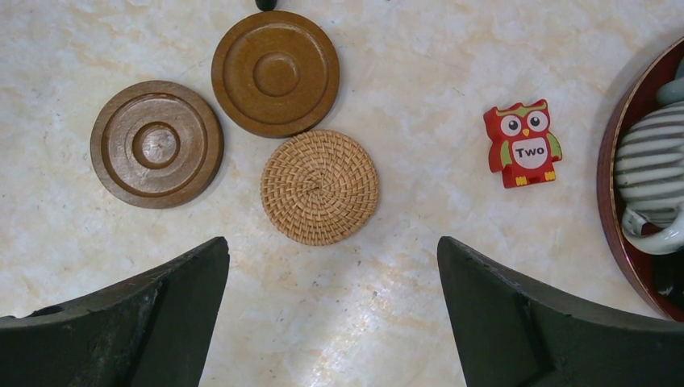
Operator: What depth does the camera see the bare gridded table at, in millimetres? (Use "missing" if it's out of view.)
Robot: missing
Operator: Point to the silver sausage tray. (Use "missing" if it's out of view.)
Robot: missing
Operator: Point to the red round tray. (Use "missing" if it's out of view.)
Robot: (608, 185)
